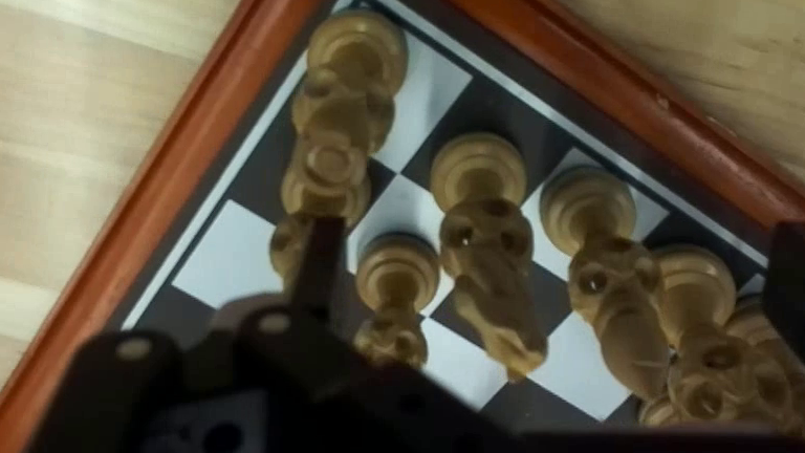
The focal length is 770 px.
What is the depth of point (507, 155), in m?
0.23
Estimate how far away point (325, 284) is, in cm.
12.7
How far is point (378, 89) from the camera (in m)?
0.18
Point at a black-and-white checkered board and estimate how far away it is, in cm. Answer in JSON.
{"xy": [461, 98], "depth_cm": 23.5}
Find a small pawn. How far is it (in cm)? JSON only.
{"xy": [400, 265], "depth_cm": 24.4}
